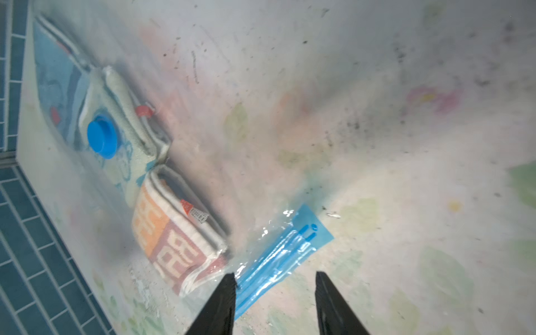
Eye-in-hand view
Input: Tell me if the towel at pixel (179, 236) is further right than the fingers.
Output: No
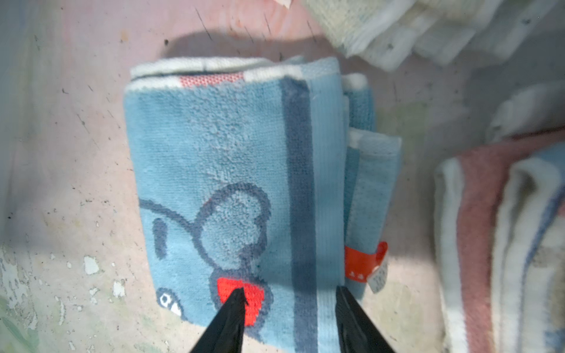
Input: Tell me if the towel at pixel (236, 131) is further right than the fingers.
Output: No
